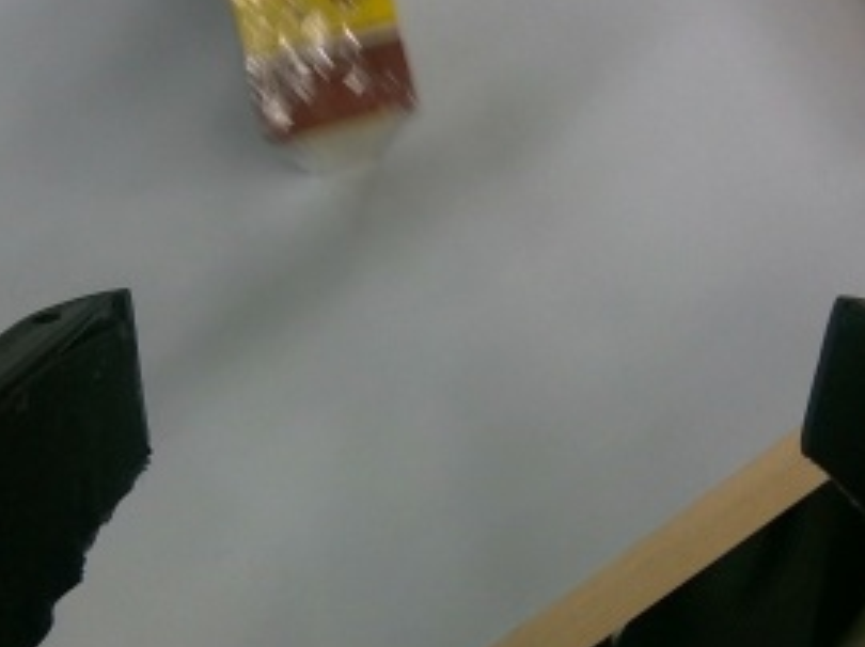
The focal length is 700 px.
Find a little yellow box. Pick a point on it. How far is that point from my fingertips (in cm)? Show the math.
Where the fingertips would meet: at (469, 344), depth ≈ 11.4 cm
Little yellow box: at (315, 17), depth ≈ 9.7 cm
Forward = object depth - fingertip depth = 9.7 - 11.4 = -1.7 cm
Right of the fingertips ≈ -2.3 cm
Down from the fingertips ≈ -4.7 cm
Total distance = √(forward² + right² + down²) = √((-1.7)² + (-2.3)² + (-4.7)²) = 5.5 cm
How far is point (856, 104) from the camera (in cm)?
22.6
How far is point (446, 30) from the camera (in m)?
0.22
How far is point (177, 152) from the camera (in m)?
0.22
